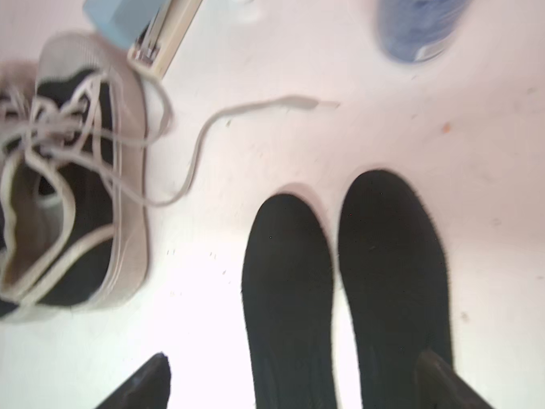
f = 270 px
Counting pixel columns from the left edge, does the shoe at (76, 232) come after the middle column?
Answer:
No
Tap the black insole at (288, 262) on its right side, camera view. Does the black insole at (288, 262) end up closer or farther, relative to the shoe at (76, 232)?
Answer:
Closer
